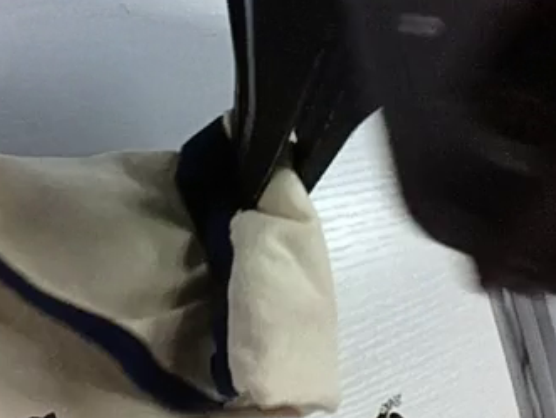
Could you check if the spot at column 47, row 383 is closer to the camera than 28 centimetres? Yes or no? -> Yes
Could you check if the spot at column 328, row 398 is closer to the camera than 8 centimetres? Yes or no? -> No
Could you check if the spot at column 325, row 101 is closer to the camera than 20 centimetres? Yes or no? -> Yes
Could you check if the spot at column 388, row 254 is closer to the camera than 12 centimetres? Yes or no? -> No
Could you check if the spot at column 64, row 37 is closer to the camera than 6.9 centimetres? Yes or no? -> No
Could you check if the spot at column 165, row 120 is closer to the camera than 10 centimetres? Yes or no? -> No
